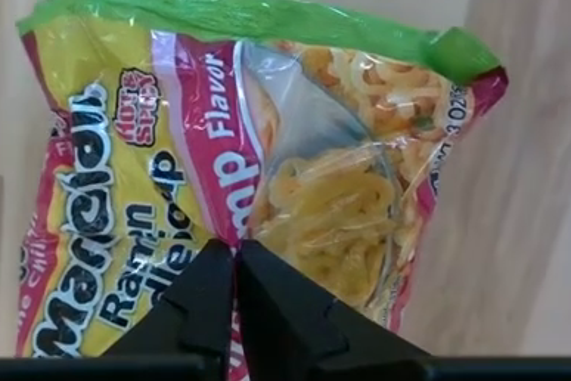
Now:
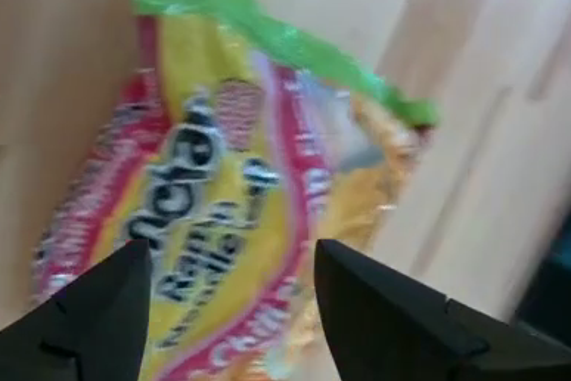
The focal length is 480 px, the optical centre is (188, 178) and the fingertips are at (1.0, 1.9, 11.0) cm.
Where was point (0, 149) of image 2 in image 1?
[2, 178]
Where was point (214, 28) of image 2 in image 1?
[87, 23]
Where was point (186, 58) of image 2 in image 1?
[61, 61]
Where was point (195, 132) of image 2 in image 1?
[80, 133]
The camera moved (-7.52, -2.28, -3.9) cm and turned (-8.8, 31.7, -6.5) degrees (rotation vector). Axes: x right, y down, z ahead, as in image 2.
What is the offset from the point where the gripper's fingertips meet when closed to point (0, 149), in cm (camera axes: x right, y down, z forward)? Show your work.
Match in image 1: (2, 178)
Lens distortion: small
With the camera's turn undone = (2, 178) rotated by (8.8, -31.7, 6.5) degrees = (-449, 26)
Shift in x = -449 - 0 = -449 px
Pixels from centre = -449 - 188 = -637 px
Depth = (focal length × move right - pixels from centre × move ahead) / shift = (480 × (-7.52) - (-637) × (-3.9)) / (-449) = (-3609.6 - 2484.3) / (-449) = -6093.9 / (-449) = 13.6 cm
Right of the camera = (x - centre x) × depth / focal length = (0 - 188) × 13.6 / 480 = -5.3 cm
Down from the camera = (y - centre y) × depth / focal length = (149 - 178) × 13.6 / 480 = -0.8 cm
From the fingertips = (right, down, depth) - fingertips = (-5.3, -0.8, 13.6) - (1.0, 1.9, 11.0) = (-6.3, -2.7, 2.6) cm
Between the fingers? no
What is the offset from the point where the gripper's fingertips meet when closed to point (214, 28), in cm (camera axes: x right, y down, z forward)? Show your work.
Match in image 1: (87, 23)
Lens distortion: small
With the camera's turn undone = (87, 23) rotated by (8.8, -31.7, 6.5) degrees = (-259, -174)
Shift in x = -259 - 214 = -473 px
Pixels from centre = -259 - 188 = -447 px
Depth = (focal length × move right - pixels from centre × move ahead) / shift = (480 × (-7.52) - (-447) × (-3.9)) / (-473) = (-3609.6 - 1743.3) / (-473) = -5352.9 / (-473) = 11.3 cm
Right of the camera = (x - centre x) × depth / focal length = (214 - 188) × 11.3 / 480 = 0.6 cm
Down from the camera = (y - centre y) × depth / focal length = (28 - 178) × 11.3 / 480 = -3.5 cm
From the fingertips = (right, down, depth) - fingertips = (0.6, -3.5, 11.3) - (1.0, 1.9, 11.0) = (-0.4, -5.4, 0.3) cm
Between the fingers? no
